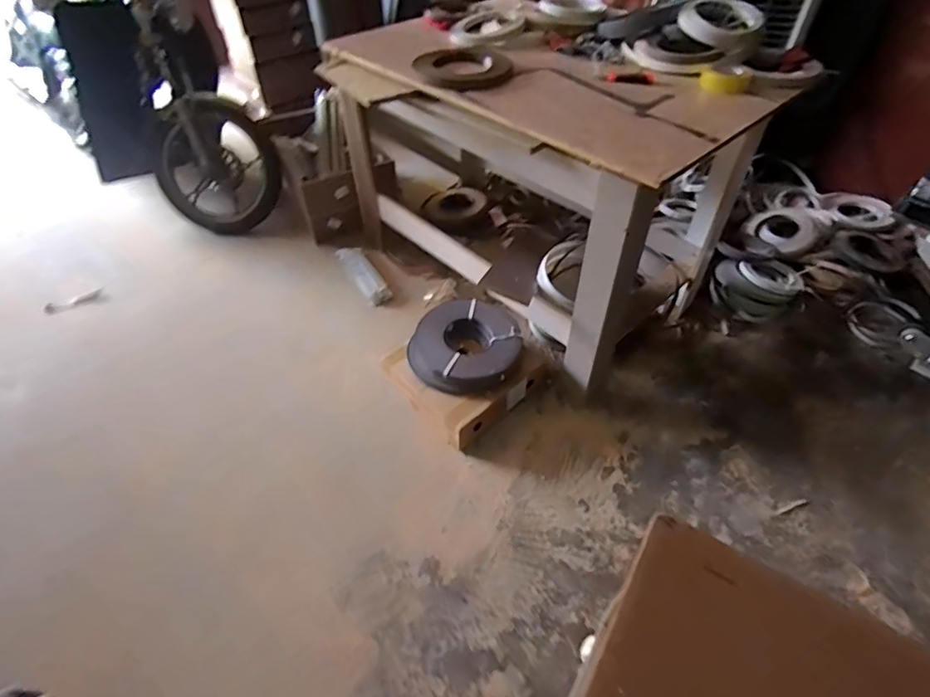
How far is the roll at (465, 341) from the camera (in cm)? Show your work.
Edge pixels: (406, 347), (524, 347)
Actual span ≈ 37.8 cm
Apparent span = 524 - 406 = 118 px
Focal length ≈ 520 px
Distance = focal length · actual span / apparent span = 520 · 37.8 / 118 = 166.6 cm
